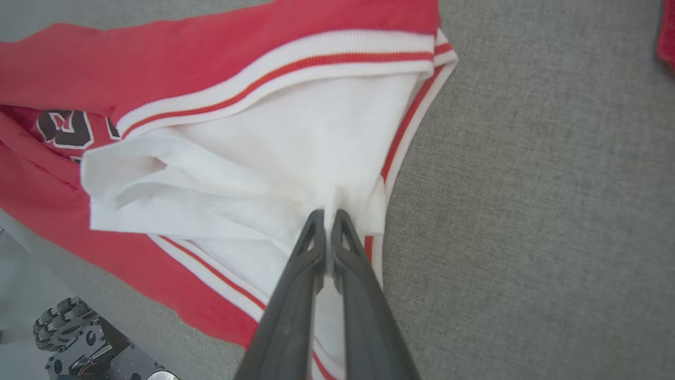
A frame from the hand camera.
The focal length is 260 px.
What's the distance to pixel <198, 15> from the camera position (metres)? Approximately 0.163 metres.
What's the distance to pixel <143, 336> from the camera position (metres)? Approximately 0.173 metres.
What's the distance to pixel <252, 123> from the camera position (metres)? Approximately 0.121 metres.
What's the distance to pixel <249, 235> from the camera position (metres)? Approximately 0.116 metres.
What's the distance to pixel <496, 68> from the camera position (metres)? Approximately 0.110 metres.
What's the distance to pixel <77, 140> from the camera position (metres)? Approximately 0.166 metres.
